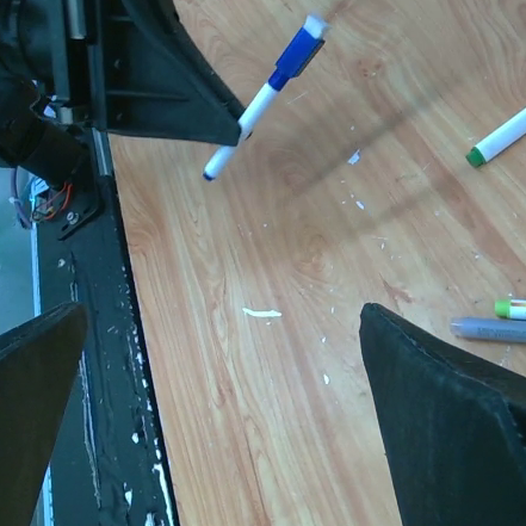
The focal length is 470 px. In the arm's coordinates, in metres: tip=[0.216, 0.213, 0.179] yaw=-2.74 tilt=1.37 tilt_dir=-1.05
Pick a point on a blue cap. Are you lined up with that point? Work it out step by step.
Blue cap: at (292, 54)
Where the gripper would land if lowered straight down: (373, 395)
Offset right in the image ≈ 0.019 m, ignoring height (the point only appears left of the landing spot because of the viewpoint)
Offset up in the image ≈ 0.144 m
Image right, in the arm's axes = (cos(yaw), sin(yaw)) = (cos(-2.74), sin(-2.74)) = (-0.920, -0.391)
Image up, in the arm's axes = (-sin(yaw), cos(yaw)) = (0.391, -0.920)
Move = offset right × image right + offset up × image up = 0.019 × (-0.920, -0.391) + 0.144 × (0.391, -0.920) = (0.039, -0.140) m
New position = tip + move = (0.216, 0.213) + (0.039, -0.140) = (0.255, 0.073) m
Distance to move = √(0.039² + (-0.140)²) = 0.145 m
Lined up (within 0.02 m)? 0.145 ≥ 0.02, so no
